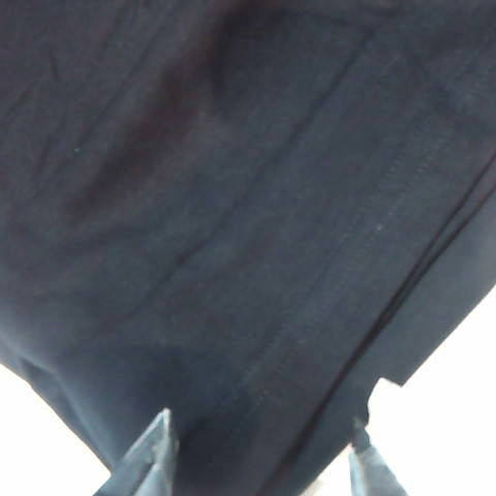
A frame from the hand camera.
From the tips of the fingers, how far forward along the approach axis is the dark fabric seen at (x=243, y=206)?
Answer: About 6.0 cm.
